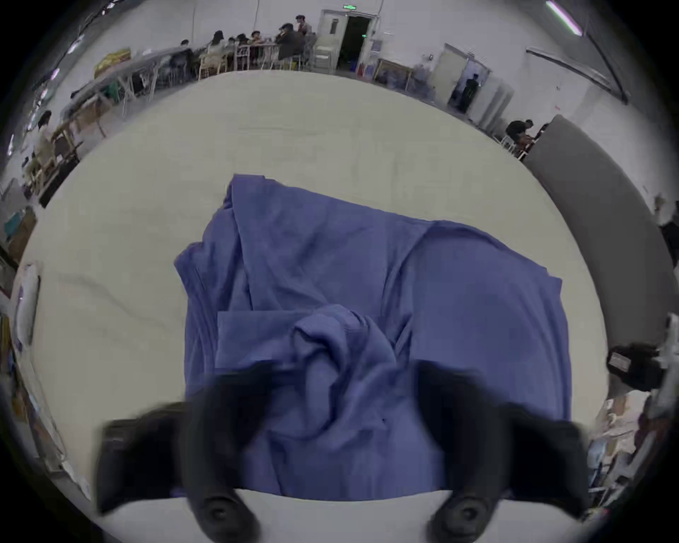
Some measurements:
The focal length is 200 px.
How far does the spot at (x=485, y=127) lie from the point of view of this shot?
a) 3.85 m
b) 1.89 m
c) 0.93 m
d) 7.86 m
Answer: a
